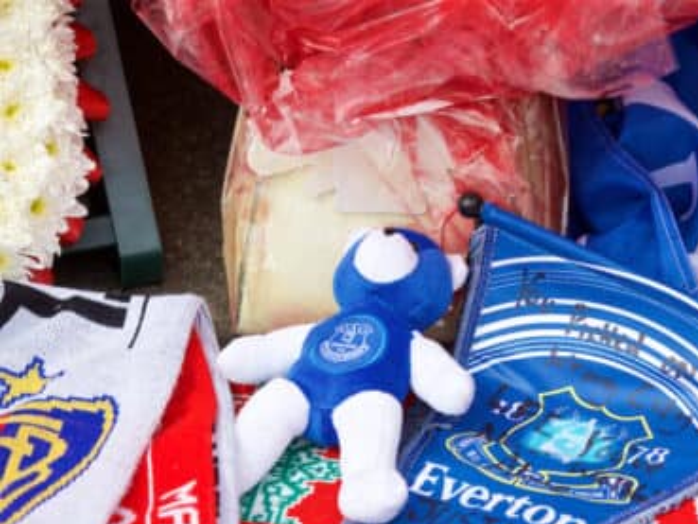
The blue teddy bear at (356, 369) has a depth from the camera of 1530 mm.
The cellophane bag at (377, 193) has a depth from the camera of 1650 mm.
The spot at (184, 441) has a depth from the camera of 1468 mm.
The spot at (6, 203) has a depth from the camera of 1635 mm.
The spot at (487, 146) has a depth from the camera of 1659 mm.
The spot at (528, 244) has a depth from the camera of 1628 mm.
